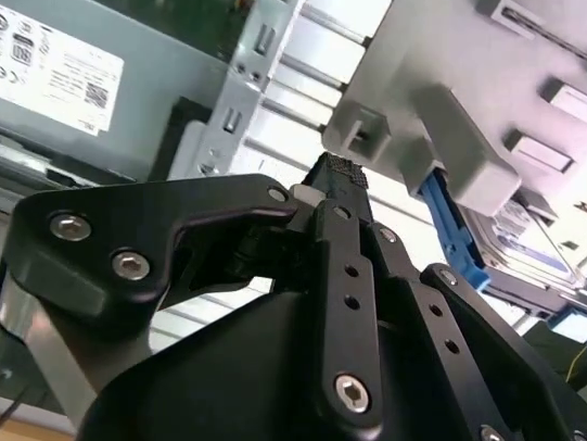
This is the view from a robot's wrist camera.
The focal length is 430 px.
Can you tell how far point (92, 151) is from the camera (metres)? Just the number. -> 0.215
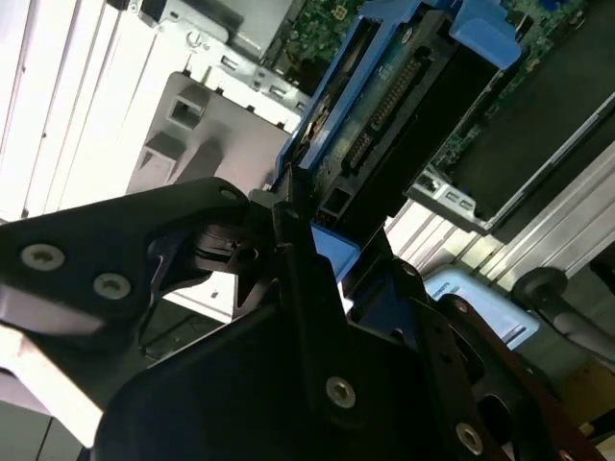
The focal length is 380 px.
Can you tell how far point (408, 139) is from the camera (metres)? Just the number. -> 0.113
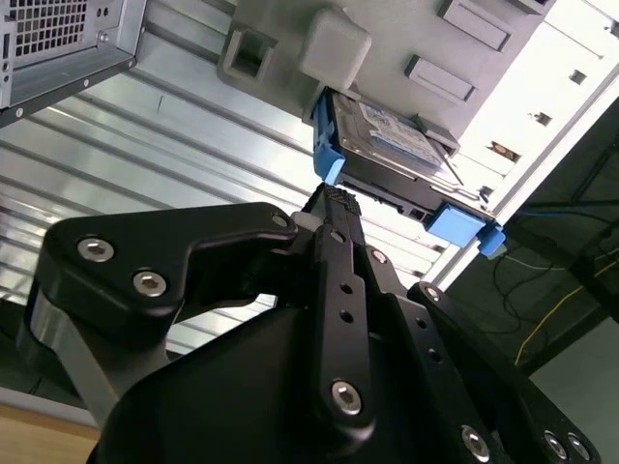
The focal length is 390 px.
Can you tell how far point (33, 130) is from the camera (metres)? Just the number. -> 0.355
